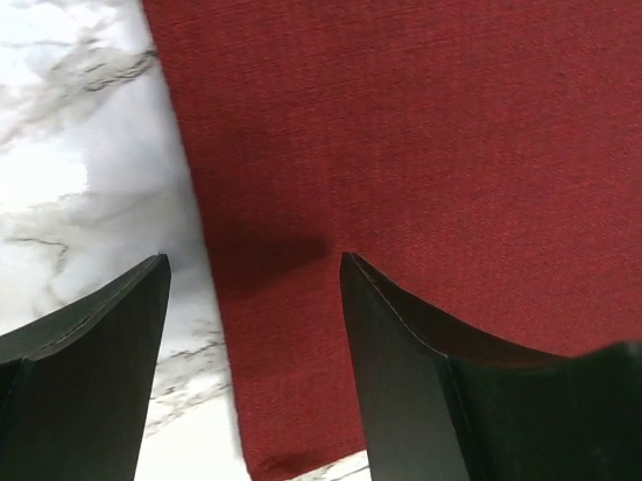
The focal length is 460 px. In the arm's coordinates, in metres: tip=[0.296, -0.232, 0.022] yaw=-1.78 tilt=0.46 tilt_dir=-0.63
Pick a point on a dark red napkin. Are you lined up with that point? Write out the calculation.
Dark red napkin: pixel (410, 96)
Going straight down, the gripper lands at: (249, 254)
Error right in the image: about 0.050 m
Error up in the image: about 0.052 m
Image right, in the arm's axes = (cos(yaw), sin(yaw)) = (cos(-1.78), sin(-1.78)) = (-0.208, -0.978)
Image up, in the arm's axes = (-sin(yaw), cos(yaw)) = (0.978, -0.208)
Move = error right * image right + error up * image up = 0.050 * (-0.208, -0.978) + 0.052 * (0.978, -0.208) = (0.040, -0.060) m
Target = tip + move = (0.296, -0.232) + (0.040, -0.060) = (0.336, -0.292) m
Distance to move = sqrt(0.040^2 + (-0.060)^2) = 0.072 m
Lined up (within 0.02 m)? 0.072 >= 0.02, so no
